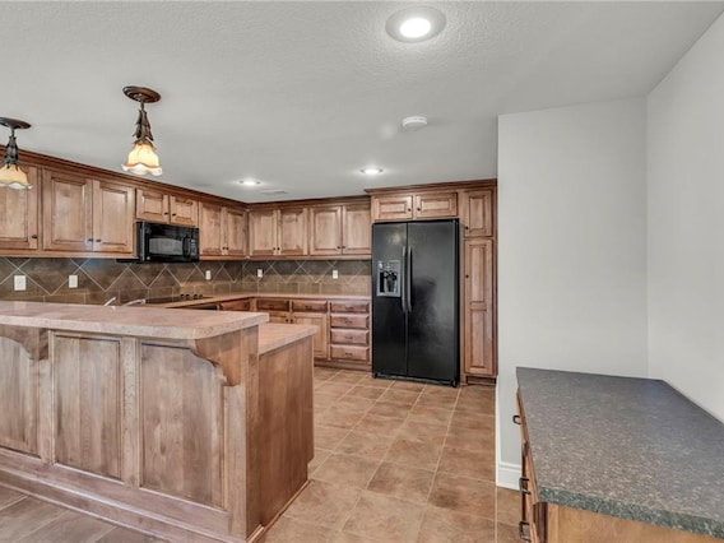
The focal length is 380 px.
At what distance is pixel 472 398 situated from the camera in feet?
12.3

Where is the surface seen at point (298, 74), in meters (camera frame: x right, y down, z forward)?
(-0.29, -0.90, 1.73)

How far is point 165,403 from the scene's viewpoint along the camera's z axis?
5.78ft

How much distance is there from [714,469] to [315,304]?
13.3ft

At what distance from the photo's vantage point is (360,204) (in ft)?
16.0

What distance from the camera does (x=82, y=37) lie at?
1.39 metres

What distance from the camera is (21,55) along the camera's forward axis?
4.94 feet

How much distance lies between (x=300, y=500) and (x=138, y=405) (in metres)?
1.00

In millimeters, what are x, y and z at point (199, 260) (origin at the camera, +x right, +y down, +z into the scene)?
(-1940, -128, 4464)

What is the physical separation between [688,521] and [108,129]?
3113mm

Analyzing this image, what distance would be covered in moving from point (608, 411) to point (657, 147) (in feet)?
4.15

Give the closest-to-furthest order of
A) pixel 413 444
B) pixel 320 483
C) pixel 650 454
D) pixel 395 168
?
pixel 650 454
pixel 320 483
pixel 413 444
pixel 395 168

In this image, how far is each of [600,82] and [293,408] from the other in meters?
2.24

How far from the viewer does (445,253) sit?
13.2 ft

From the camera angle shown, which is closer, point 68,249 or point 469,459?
point 469,459

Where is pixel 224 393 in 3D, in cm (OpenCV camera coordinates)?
(-61, 54, 167)

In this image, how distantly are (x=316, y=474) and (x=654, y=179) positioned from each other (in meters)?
2.43

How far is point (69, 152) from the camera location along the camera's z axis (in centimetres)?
282

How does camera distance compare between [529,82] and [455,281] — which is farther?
[455,281]

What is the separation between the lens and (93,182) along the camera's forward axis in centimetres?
328

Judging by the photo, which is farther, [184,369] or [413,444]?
[413,444]

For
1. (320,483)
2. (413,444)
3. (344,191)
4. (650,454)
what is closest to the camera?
(650,454)

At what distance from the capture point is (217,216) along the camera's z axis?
4820mm
